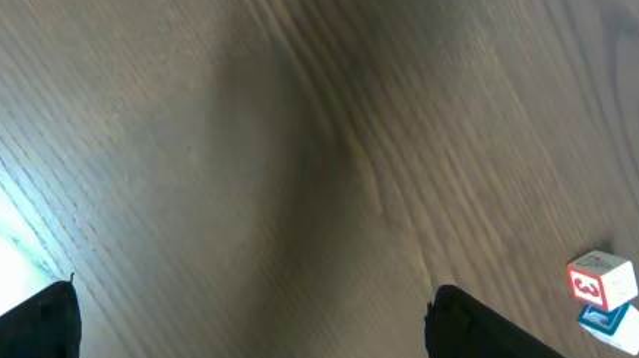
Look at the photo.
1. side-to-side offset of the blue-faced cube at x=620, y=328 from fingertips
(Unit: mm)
right by 275 mm
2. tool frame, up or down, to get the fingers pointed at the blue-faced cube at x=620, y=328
down
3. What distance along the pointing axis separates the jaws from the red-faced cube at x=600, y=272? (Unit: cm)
20.4 cm
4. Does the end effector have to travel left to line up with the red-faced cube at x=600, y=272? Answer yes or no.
no
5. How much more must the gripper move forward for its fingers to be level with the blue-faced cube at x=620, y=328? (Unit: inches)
7.3 in
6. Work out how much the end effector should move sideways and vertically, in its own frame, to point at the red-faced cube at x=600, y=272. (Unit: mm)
right by 259 mm, then down by 172 mm
